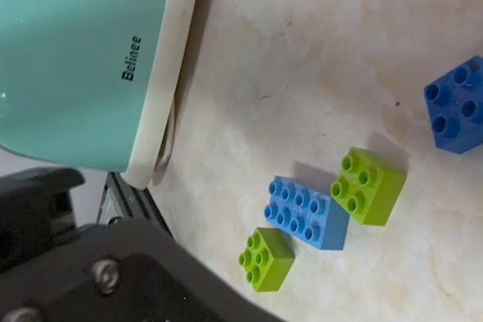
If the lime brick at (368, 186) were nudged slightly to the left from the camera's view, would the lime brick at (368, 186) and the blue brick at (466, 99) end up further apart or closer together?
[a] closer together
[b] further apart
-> [b] further apart
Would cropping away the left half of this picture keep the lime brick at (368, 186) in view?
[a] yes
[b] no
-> [a] yes
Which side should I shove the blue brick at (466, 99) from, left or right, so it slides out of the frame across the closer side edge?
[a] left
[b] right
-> [a] left
